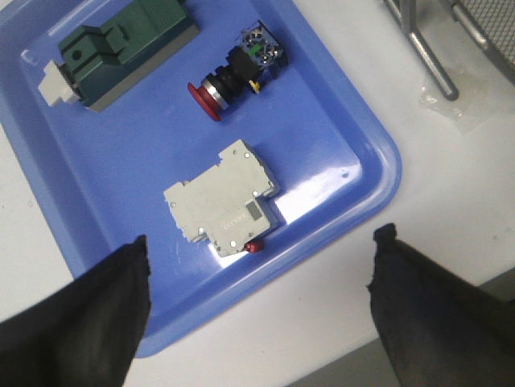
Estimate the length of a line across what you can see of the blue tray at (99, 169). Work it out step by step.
Actual size ≈ 25.7 cm
Edges: (40, 205), (312, 31)
Apparent size = √((312 - 40)² + (205 - 31)²) = 323 px
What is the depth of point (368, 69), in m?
0.308
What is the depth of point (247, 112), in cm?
32.5
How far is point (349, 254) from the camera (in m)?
0.296
